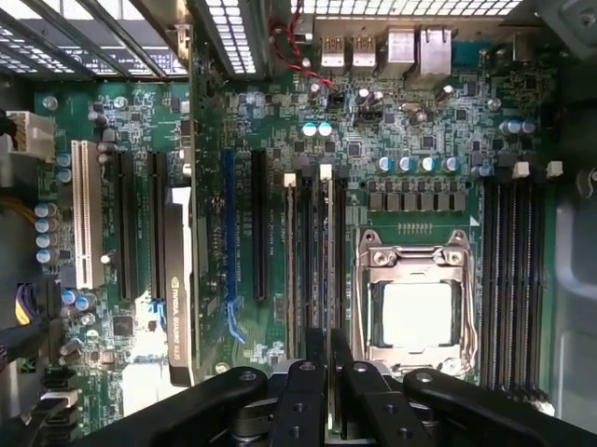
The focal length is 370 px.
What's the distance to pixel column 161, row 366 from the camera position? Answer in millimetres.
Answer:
Roughly 225 millimetres
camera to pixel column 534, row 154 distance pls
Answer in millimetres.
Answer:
Roughly 228 millimetres
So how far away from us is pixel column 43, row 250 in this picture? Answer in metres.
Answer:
Roughly 0.217 metres
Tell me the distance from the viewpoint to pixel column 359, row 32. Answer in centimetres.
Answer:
Roughly 19.9 centimetres
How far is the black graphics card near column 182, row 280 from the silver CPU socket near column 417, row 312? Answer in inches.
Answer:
Roughly 5.7 inches
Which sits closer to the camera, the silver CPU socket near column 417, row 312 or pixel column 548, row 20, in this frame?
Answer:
Pixel column 548, row 20
